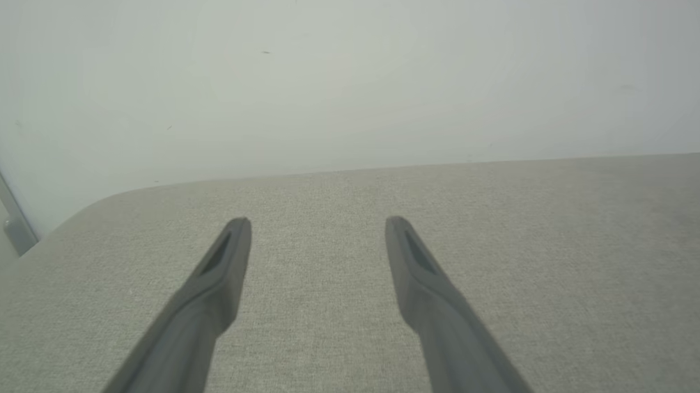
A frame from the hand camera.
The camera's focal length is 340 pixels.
[request] Q: distance between pixel <383, 370> and pixel <628, 132> (millimeters)? Write numbers in words.
[reply] seven hundred thirty-eight millimetres
[request] Depth of pixel <625, 34> from the viewer (millimeters)? Write numbers in words.
[reply] five hundred ninety-six millimetres
[request] closest to cam between pixel <600, 357> and pixel <518, 53>?
[reply] pixel <600, 357>
[request] Tell me: pixel <314, 331> or pixel <197, 71>, which is nearer the camera?
[reply] pixel <314, 331>
